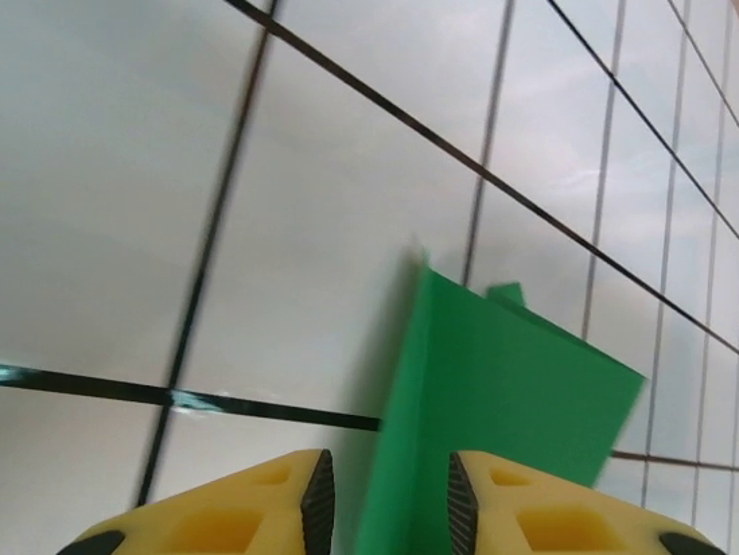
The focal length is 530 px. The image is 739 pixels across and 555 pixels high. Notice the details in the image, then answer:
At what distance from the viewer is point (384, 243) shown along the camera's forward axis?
0.562 ft

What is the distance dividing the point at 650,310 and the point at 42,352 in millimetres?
321

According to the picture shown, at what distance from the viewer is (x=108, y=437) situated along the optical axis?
0.115m

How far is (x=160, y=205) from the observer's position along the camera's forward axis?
124 mm

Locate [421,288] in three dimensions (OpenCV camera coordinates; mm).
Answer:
(18, 4, 180)

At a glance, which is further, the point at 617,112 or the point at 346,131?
the point at 617,112

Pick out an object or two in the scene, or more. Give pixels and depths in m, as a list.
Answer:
- paper plane (508, 385): 0.180 m

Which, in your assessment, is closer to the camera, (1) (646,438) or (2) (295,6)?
(2) (295,6)

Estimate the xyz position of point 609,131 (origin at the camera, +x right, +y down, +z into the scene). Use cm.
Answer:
(13.1, -8.0, 28.6)

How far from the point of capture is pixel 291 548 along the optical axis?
0.209 feet

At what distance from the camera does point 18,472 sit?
104 millimetres

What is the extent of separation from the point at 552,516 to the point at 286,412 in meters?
0.089

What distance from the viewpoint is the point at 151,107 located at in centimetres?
12.3

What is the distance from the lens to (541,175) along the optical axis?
0.779 ft

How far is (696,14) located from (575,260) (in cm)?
27.5

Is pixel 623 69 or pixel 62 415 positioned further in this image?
pixel 623 69

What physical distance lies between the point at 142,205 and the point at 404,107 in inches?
3.73

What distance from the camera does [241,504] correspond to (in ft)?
0.235
